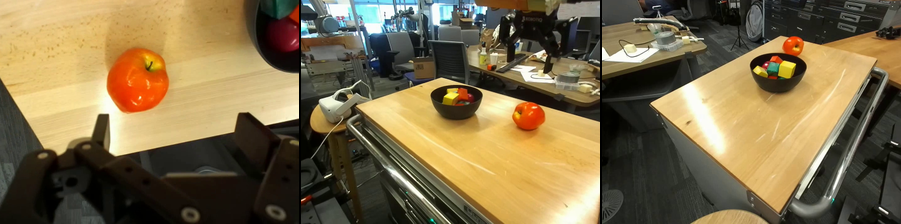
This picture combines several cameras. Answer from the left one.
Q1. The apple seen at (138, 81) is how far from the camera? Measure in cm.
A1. Measured from the camera, the apple seen at (138, 81) is 25.1 centimeters away.

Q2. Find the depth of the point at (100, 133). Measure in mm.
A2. Measured from the camera, the point at (100, 133) is 125 millimeters away.

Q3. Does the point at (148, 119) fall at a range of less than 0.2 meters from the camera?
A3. no

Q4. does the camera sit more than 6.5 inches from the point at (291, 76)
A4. yes

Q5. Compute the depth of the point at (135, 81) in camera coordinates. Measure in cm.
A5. The z-distance from the camera to the point at (135, 81) is 25.1 centimeters.

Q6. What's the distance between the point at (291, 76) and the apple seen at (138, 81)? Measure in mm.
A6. The real-world distance between the point at (291, 76) and the apple seen at (138, 81) is approximately 268 millimeters.

